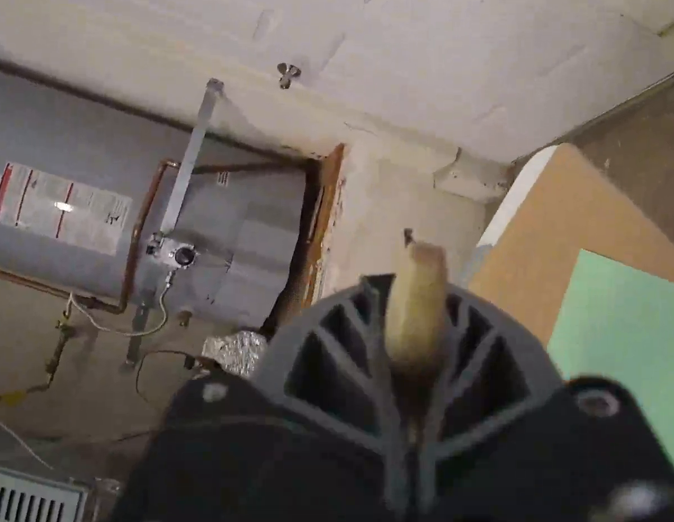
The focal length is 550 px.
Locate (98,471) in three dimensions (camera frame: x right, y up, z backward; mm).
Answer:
(-698, -627, -1685)

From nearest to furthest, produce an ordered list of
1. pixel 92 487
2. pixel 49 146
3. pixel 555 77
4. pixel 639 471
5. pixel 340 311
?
pixel 639 471
pixel 340 311
pixel 555 77
pixel 92 487
pixel 49 146

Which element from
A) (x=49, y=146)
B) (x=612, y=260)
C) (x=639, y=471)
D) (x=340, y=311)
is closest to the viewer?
(x=639, y=471)

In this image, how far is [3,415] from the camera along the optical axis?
1.955 m

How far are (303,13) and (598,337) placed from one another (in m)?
1.186

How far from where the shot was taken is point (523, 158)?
1783 mm

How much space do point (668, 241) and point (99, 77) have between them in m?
1.866

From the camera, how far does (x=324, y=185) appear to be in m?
1.905

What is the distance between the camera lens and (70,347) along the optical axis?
2.151m

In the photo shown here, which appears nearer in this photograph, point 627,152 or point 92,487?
point 627,152

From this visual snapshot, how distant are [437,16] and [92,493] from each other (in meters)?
1.512

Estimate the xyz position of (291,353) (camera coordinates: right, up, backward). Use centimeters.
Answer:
(-0.8, -1.6, -9.7)

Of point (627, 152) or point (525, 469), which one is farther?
point (627, 152)

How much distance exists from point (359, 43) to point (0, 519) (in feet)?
4.922

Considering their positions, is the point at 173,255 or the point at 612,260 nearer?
the point at 612,260

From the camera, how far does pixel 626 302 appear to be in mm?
328

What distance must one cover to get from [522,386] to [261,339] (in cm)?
193.7

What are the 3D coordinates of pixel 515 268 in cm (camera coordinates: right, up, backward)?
(14.6, -1.0, -44.7)

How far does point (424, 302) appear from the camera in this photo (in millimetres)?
97

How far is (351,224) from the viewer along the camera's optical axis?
5.910 feet

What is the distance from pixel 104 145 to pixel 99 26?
38.9 cm

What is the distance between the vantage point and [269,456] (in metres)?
0.073

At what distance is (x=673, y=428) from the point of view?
0.279 m
